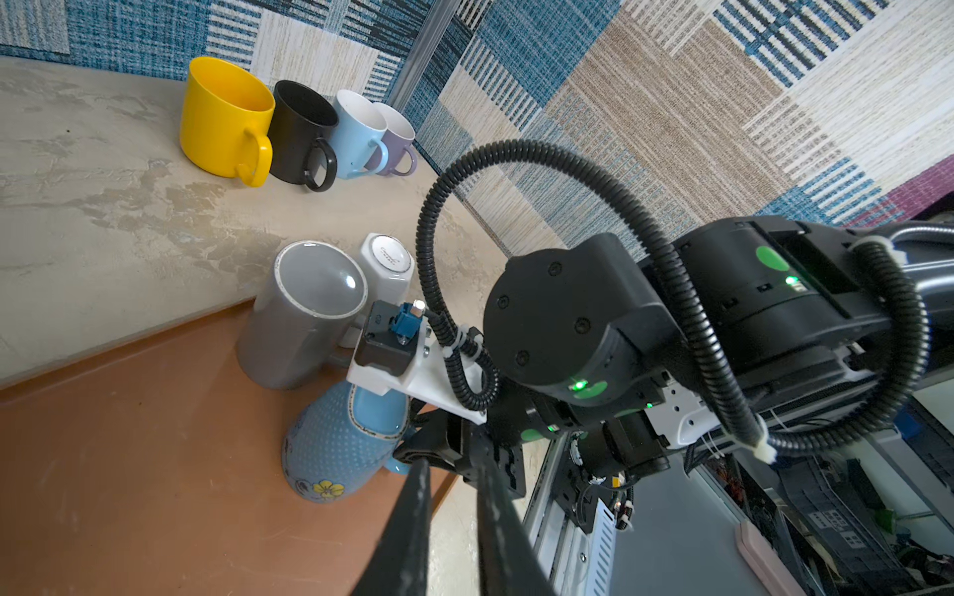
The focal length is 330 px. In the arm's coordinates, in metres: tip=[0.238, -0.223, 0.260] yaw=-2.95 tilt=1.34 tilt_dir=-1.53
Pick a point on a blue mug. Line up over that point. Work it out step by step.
Blue mug: at (343, 437)
Where the gripper would land: (455, 480)
Offset right in the image ≈ 0.007 m, after correcting for the viewing angle (in raw pixels, the point is left of the landing spot)
Offset up in the image ≈ 0.074 m
Image right, in the arm's axes = (cos(yaw), sin(yaw)) = (cos(-2.95), sin(-2.95)) = (-0.982, -0.190)
Image up, in the arm's axes = (-sin(yaw), cos(yaw)) = (0.190, -0.982)
Move = offset right * image right + offset up * image up = 0.007 * (-0.982, -0.190) + 0.074 * (0.190, -0.982) = (0.007, -0.074) m
Goal = tip + move = (0.238, -0.223) + (0.007, -0.074) = (0.245, -0.297) m
Distance to move = sqrt(0.007^2 + (-0.074)^2) = 0.074 m
Lined up before moving (within 0.02 m)? 0.074 >= 0.02, so no
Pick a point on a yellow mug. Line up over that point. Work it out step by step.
Yellow mug: at (230, 125)
Where the gripper would land: (455, 480)
Offset right in the image ≈ -0.188 m
Offset up in the image ≈ 0.344 m
Image right, in the arm's axes = (cos(yaw), sin(yaw)) = (cos(-2.95), sin(-2.95)) = (-0.982, -0.190)
Image up, in the arm's axes = (-sin(yaw), cos(yaw)) = (0.190, -0.982)
Move = offset right * image right + offset up * image up = -0.188 * (-0.982, -0.190) + 0.344 * (0.190, -0.982) = (0.250, -0.302) m
Goal = tip + move = (0.238, -0.223) + (0.250, -0.302) = (0.488, -0.525) m
Distance to move = sqrt(0.250^2 + (-0.302)^2) = 0.392 m
Lined up before moving (within 0.02 m)? 0.392 >= 0.02, so no
